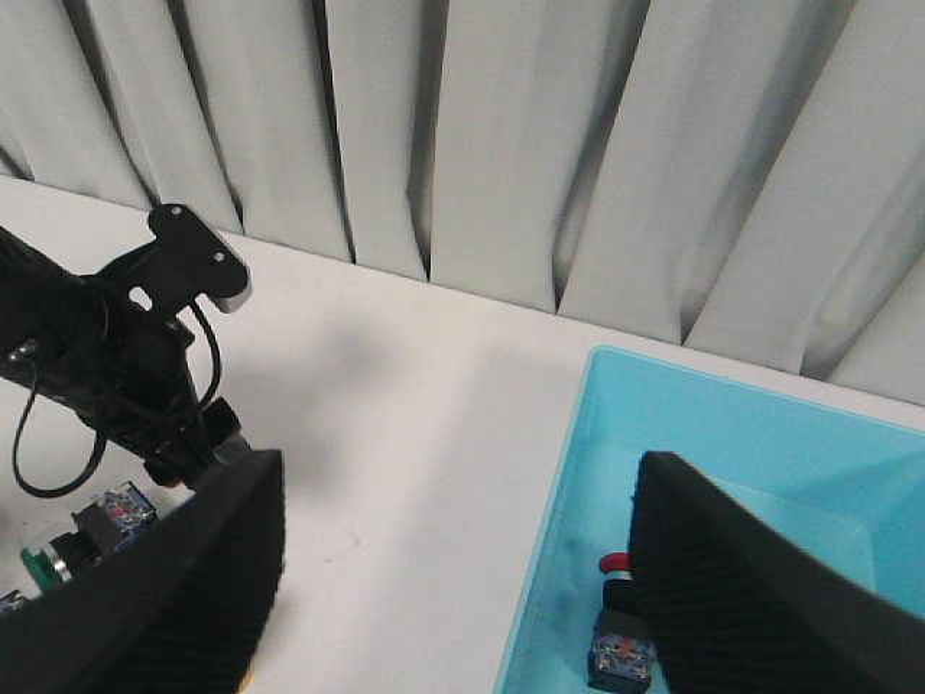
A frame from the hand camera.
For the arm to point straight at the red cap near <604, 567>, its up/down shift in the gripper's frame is 0.234 m down.
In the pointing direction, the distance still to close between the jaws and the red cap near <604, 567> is 0.277 m.
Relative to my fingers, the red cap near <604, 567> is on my right.
